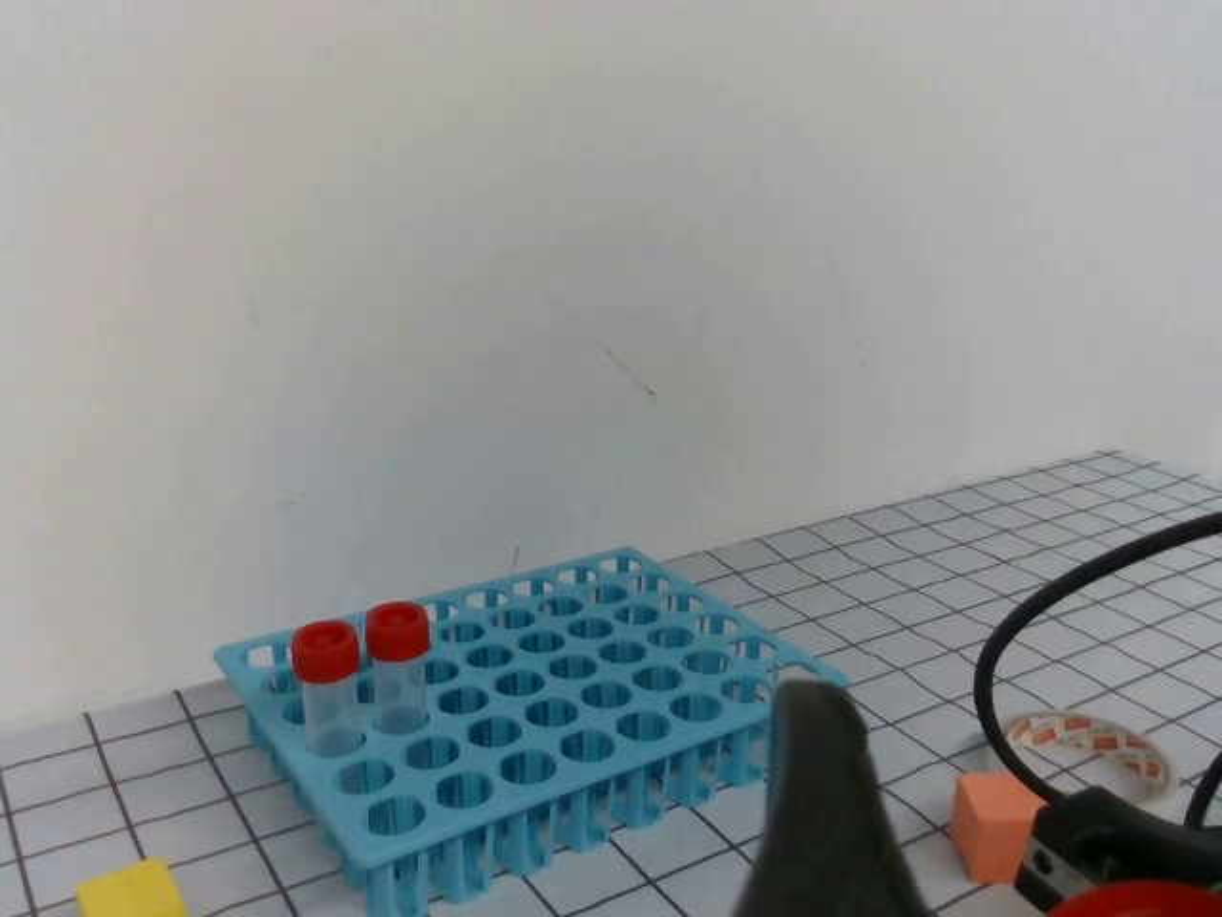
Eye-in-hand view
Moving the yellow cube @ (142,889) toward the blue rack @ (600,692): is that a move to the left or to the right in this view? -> right
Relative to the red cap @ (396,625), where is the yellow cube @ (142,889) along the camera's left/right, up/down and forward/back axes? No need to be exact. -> 92 millimetres left, 100 millimetres down and 66 millimetres back
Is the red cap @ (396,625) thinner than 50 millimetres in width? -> yes
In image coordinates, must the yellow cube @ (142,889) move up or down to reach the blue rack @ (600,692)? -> up
